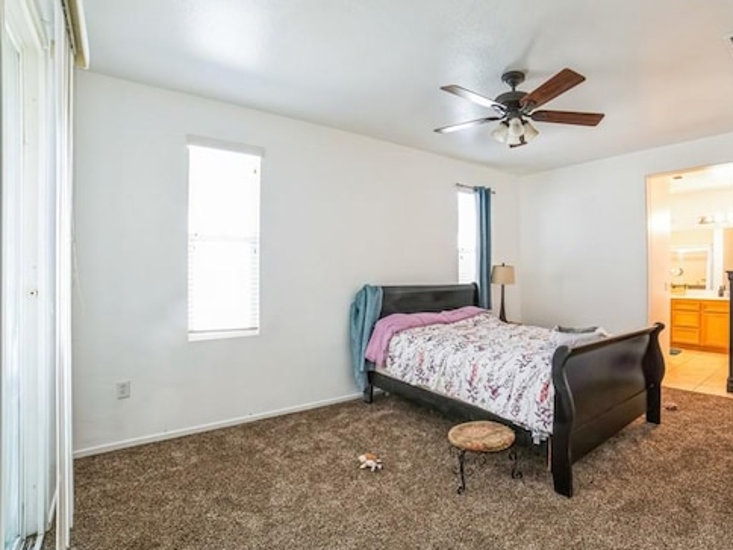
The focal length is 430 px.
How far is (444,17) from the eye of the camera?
227 cm

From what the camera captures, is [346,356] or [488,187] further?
[488,187]

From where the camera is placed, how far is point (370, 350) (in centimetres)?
406

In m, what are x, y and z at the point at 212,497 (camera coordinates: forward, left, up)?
(2.50, 0.84, -1.25)

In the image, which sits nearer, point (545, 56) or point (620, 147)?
point (545, 56)

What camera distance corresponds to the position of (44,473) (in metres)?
2.28

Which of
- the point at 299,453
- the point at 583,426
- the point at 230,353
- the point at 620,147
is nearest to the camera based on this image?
the point at 583,426

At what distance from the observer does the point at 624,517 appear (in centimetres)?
204

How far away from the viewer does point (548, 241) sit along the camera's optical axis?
560 centimetres

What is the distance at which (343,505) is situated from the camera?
2.34m

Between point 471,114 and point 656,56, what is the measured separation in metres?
1.43

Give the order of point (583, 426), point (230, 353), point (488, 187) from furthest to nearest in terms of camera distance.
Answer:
point (488, 187) > point (230, 353) > point (583, 426)

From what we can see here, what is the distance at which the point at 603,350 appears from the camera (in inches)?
104

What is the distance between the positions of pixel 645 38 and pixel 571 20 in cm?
55

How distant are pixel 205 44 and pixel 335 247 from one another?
6.54 ft

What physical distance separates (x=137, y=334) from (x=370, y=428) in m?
1.89

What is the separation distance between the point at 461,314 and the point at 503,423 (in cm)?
187

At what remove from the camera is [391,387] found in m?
3.87

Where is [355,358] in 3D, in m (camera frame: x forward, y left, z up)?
(4.18, 0.09, -0.81)

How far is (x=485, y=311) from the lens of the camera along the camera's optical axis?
4.76 meters

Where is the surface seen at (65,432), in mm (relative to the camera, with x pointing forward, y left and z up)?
(1904, 1218, -648)

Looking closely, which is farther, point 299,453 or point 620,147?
point 620,147

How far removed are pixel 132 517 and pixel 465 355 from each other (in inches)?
85.3
